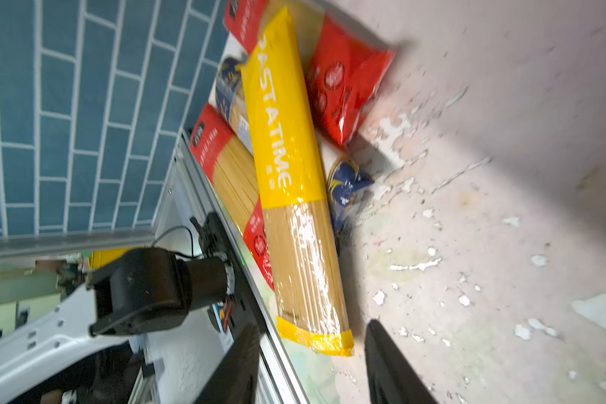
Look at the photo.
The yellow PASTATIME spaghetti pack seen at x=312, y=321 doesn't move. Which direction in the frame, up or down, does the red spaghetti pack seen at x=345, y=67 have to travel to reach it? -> down
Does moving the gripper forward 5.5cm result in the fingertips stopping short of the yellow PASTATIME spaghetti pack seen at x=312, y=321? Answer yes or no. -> yes
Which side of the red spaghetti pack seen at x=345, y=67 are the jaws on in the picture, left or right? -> left
